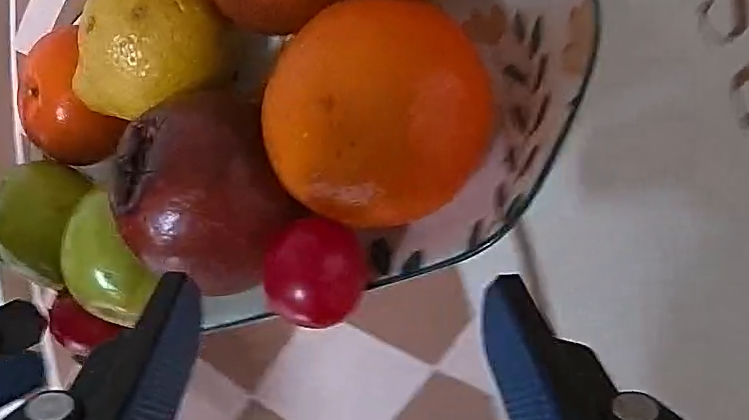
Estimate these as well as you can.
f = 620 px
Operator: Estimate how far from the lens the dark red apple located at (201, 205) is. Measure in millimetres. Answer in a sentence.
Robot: Measured from the camera, the dark red apple located at (201, 205) is 172 mm away.
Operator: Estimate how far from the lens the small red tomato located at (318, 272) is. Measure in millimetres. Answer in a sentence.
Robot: Measured from the camera, the small red tomato located at (318, 272) is 164 mm away.
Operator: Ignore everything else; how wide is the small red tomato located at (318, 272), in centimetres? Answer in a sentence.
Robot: Edge to edge, the small red tomato located at (318, 272) spans 2.9 cm.
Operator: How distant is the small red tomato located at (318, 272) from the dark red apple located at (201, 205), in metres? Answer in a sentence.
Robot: The Euclidean distance from the dark red apple located at (201, 205) to the small red tomato located at (318, 272) measures 0.039 m.
